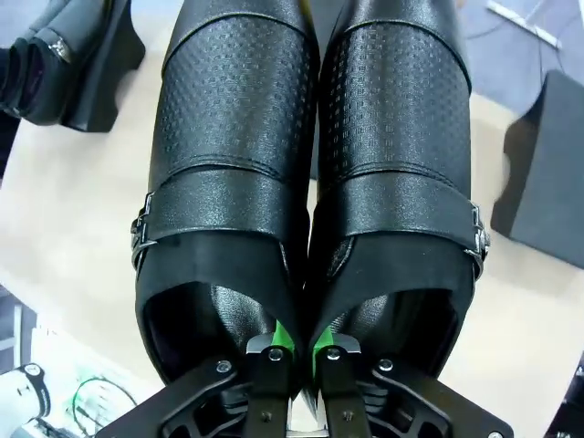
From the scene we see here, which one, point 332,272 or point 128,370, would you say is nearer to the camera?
point 332,272

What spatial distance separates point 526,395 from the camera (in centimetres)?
39.8

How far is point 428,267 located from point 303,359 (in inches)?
2.08

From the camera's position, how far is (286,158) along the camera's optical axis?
0.12 metres

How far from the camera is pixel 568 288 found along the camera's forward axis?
1.302 ft

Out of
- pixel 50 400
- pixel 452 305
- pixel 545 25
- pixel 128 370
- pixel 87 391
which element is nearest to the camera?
pixel 452 305

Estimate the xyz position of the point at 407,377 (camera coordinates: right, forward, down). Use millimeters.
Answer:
(35, 90, 46)

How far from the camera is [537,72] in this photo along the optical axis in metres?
1.20

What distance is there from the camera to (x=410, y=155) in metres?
0.11

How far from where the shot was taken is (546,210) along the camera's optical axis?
1.125 ft

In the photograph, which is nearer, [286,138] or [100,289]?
[286,138]

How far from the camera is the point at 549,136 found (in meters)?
0.33

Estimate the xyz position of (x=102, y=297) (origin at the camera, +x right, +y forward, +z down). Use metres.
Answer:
(-0.312, 0.475, 0.119)

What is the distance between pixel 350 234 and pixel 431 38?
0.09 meters

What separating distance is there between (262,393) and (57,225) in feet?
1.91

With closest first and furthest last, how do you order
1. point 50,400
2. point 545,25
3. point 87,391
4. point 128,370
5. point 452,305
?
point 452,305
point 128,370
point 50,400
point 87,391
point 545,25

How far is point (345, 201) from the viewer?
11.4 centimetres

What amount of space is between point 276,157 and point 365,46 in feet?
0.19

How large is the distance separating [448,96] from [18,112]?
52.4cm

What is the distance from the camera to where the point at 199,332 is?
0.451 ft

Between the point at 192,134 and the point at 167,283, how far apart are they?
54 millimetres

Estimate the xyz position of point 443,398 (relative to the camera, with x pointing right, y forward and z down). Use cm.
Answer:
(4.4, 8.1, 5.1)

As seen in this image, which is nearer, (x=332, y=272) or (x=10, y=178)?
(x=332, y=272)
